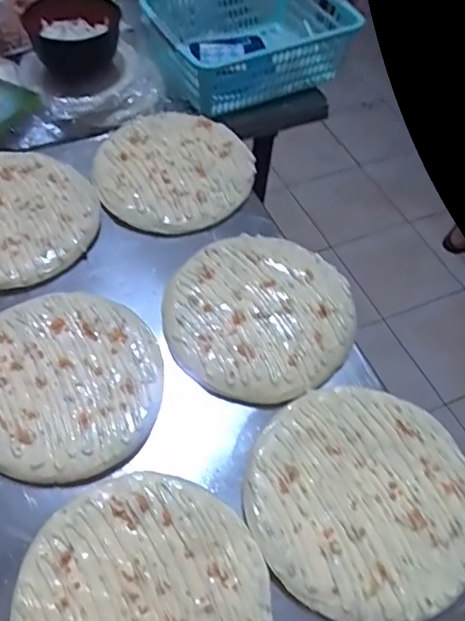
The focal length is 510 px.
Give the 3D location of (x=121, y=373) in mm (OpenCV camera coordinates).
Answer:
(-110, 64, 492)

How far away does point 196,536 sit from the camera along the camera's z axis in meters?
0.41

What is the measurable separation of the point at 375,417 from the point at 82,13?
2.392 feet

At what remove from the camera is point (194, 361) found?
0.50 metres

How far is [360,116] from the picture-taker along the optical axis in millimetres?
2104

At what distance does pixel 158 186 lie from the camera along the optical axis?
63.1 cm

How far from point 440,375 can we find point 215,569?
112.4 centimetres

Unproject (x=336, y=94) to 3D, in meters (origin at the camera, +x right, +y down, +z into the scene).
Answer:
(0.388, -0.814, 2.070)

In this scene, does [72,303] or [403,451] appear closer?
[403,451]

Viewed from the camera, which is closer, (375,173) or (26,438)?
(26,438)

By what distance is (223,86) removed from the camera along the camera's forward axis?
32.52 inches

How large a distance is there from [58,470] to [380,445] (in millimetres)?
294

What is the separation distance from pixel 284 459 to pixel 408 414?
0.13 meters

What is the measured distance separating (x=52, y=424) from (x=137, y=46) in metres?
0.73

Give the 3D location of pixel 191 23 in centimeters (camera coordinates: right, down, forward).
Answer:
(-7.5, -49.4, 93.4)

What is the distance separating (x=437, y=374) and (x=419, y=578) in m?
1.04

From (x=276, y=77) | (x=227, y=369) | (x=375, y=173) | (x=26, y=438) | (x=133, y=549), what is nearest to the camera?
(x=133, y=549)

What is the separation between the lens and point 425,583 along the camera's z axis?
40.4 cm

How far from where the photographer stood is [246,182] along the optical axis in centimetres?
64.1

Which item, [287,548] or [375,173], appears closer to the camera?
[287,548]

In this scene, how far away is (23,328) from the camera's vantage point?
509 millimetres

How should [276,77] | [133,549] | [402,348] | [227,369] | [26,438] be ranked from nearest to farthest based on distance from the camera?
[133,549] < [26,438] < [227,369] < [276,77] < [402,348]

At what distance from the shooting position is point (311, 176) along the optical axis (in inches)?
68.33
